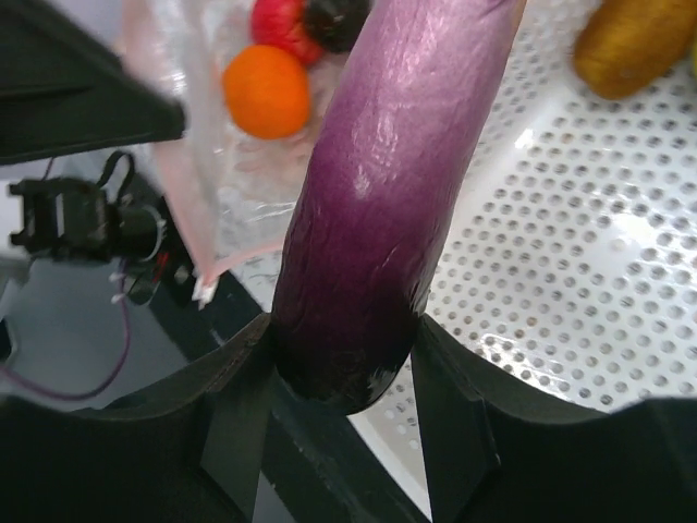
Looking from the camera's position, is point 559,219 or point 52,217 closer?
point 559,219

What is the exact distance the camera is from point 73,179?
0.41 metres

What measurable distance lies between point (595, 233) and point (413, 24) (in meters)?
0.24

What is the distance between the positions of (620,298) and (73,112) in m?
0.30

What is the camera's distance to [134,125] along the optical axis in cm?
17.1

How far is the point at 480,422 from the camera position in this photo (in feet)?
0.22

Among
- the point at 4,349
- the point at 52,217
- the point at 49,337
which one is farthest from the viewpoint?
the point at 4,349

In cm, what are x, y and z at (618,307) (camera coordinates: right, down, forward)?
(16.8, 2.6, 26.4)

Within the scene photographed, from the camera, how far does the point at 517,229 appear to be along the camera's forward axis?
0.30 m

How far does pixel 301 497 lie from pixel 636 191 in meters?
0.37

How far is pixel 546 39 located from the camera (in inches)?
11.07

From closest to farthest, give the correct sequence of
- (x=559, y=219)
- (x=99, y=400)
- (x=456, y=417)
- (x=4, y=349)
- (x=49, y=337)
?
(x=456, y=417) → (x=559, y=219) → (x=99, y=400) → (x=49, y=337) → (x=4, y=349)

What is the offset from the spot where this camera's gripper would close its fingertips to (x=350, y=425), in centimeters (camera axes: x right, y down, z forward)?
(0.2, 11.8, 22.0)

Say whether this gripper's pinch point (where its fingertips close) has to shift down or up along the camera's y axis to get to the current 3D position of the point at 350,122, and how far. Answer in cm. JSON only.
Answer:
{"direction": "up", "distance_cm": 5.0}

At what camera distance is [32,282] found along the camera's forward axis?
708 millimetres

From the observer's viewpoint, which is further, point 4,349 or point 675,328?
point 4,349

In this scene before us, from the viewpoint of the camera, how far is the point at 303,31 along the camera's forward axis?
0.35 meters

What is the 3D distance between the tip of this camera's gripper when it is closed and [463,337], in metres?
0.19

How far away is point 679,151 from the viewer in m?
0.25

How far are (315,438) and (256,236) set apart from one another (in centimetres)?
20.2

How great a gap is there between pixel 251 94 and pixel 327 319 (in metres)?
0.28

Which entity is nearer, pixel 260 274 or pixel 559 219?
pixel 559 219

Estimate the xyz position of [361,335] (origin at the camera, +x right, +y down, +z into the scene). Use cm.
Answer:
(0.3, 1.8, 11.0)

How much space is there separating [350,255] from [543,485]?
0.197ft

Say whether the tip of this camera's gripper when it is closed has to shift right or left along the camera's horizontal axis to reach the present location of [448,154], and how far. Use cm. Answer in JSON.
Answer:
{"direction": "right", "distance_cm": 2.3}

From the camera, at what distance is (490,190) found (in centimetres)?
30.7

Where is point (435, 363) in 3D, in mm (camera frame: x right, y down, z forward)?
(21, 23, 102)
